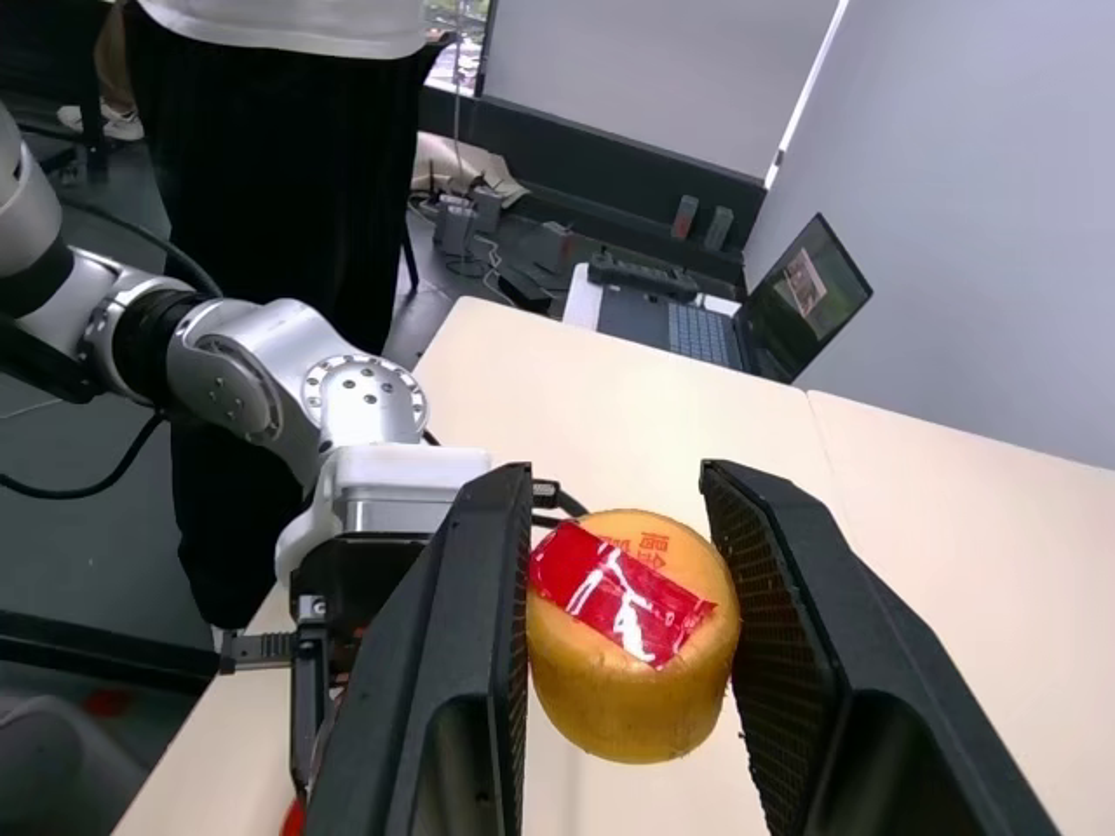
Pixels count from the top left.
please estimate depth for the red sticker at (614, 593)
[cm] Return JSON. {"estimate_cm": 8.0}
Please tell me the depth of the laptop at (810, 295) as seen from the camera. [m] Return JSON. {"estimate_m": 0.986}
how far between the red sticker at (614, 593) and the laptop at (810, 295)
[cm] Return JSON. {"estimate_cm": 99.7}
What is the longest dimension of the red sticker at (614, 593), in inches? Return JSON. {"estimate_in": 0.8}
